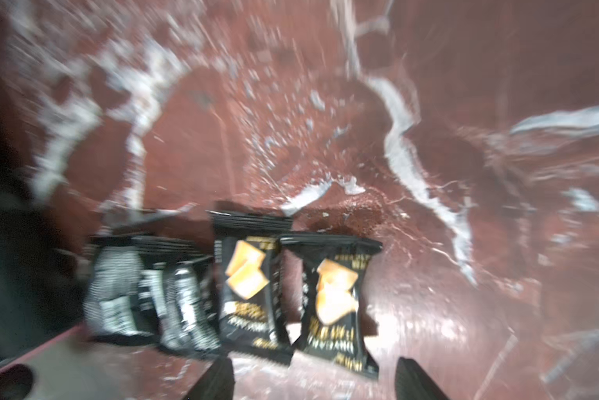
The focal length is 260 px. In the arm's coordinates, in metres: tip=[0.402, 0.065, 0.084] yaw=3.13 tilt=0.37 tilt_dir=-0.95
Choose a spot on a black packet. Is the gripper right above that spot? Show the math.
Black packet: at (336, 257)
Where the gripper would land: (331, 315)
Gap right in the picture ≈ 0.002 m
Gap up in the picture ≈ 0.027 m
Picture right, in the arm's axes = (cos(yaw), sin(yaw)) = (cos(3.13), sin(3.13)) = (-1.000, 0.012)
Picture up, in the arm's axes = (-sin(yaw), cos(yaw)) = (-0.012, -1.000)
Move = gap right * picture right + gap up * picture up = 0.002 * (-1.000, 0.012) + 0.027 * (-0.012, -1.000) = (-0.002, -0.027) m
Target = tip + move = (0.402, 0.065) + (-0.002, -0.027) = (0.400, 0.038) m
Length of the move = sqrt((-0.002)^2 + (-0.027)^2) = 0.027 m
Lined up (within 0.02 m)? 0.027 >= 0.02, so no
